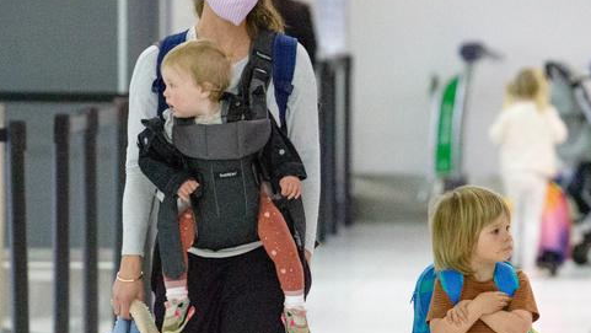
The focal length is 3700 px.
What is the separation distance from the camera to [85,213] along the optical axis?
15.3 m

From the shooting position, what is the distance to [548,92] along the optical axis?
2572cm

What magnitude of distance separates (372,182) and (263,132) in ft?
83.0

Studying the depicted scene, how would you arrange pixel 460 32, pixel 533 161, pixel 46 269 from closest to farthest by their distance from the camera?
pixel 46 269 → pixel 533 161 → pixel 460 32

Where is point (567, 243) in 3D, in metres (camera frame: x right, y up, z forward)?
(1.78, -0.51, 24.21)

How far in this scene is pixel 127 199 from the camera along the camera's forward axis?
830 cm

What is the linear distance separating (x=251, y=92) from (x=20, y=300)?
5769mm

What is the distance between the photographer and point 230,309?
26.4 ft

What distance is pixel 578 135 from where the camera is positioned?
25.1 meters

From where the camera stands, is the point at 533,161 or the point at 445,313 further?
the point at 533,161

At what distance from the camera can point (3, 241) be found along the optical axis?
18047mm

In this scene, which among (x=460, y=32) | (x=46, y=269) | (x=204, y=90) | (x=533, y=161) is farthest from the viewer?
(x=460, y=32)

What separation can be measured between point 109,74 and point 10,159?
20.5 ft

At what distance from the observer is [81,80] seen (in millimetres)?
20060

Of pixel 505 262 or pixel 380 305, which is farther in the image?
pixel 380 305

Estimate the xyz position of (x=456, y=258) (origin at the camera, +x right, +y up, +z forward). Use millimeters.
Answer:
(368, -211, 8462)

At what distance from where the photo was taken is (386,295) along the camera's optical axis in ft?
71.2

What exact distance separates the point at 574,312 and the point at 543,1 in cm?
1288

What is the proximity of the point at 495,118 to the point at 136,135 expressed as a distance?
2473 centimetres

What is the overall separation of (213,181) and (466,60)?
23.6 metres

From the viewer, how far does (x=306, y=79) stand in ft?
26.9

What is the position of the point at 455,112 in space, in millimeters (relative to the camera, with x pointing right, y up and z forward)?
(1342, 454, 31062)

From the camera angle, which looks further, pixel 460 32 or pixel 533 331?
pixel 460 32
